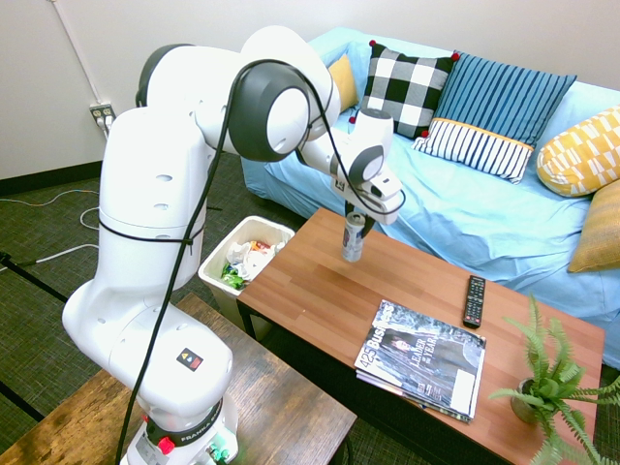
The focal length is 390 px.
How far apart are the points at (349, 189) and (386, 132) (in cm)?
19.5
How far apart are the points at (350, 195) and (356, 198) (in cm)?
2.0
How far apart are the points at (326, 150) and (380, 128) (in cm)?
12.1
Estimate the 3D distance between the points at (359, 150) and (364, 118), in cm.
7.8
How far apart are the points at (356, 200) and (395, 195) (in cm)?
11.1
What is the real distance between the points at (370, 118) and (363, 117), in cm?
1.4
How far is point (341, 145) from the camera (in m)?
0.766
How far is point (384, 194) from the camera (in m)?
0.859
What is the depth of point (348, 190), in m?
0.969
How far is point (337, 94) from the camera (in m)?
0.565
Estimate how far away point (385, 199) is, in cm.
87.4
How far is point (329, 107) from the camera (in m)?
0.551
